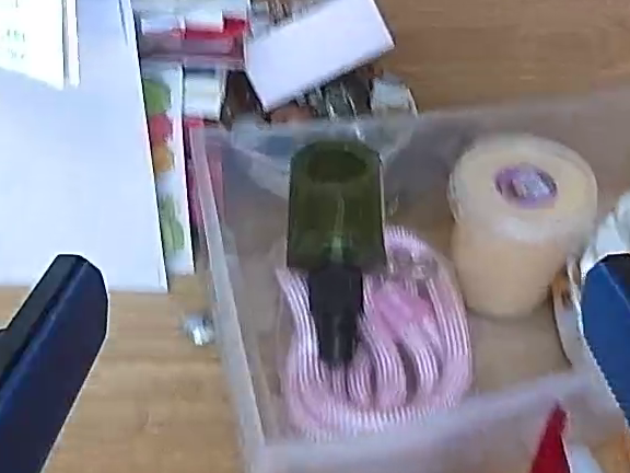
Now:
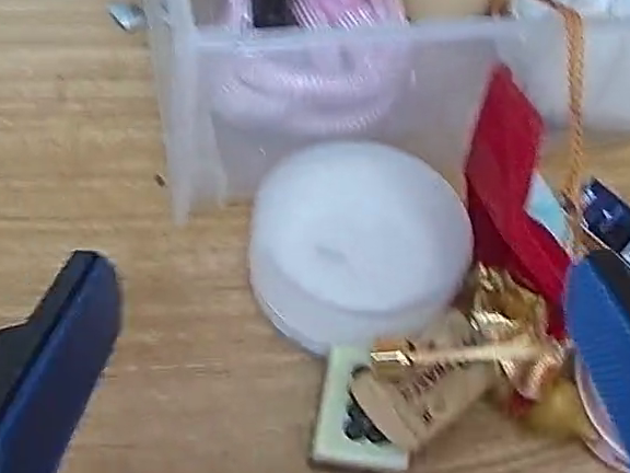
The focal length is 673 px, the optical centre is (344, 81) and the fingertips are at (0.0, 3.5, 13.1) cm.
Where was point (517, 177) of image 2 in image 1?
out of view
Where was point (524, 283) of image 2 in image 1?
out of view
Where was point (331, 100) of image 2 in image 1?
[398, 430]
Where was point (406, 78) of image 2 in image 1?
[468, 411]
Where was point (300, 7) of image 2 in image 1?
[365, 325]
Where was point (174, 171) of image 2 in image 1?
out of view
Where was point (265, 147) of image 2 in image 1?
out of view
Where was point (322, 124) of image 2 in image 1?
[390, 457]
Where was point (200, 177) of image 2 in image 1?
out of view
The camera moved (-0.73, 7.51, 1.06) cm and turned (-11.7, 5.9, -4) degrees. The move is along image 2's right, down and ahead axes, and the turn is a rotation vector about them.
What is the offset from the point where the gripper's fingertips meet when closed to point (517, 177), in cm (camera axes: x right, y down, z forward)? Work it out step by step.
Same point in image 1: out of view, so can't triangulate
Depth by eye ≈ 16.9 cm
Right of the camera ≈ 4.5 cm
Down from the camera ≈ 2.5 cm
Offset = (right, down, depth) − fingertips = (4.5, 2.5, 16.9) − (0.0, 3.5, 13.1) = (4.5, -1.0, 3.8) cm
Between the fingers? no
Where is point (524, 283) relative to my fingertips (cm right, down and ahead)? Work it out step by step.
Same point in image 1: out of view, so can't triangulate
Depth by eye ≈ 17.0 cm
Right of the camera ≈ 4.8 cm
Down from the camera ≈ 5.4 cm
Offset = (right, down, depth) − fingertips = (4.8, 5.4, 17.0) − (0.0, 3.5, 13.1) = (4.8, 1.9, 3.9) cm
Between the fingers? no
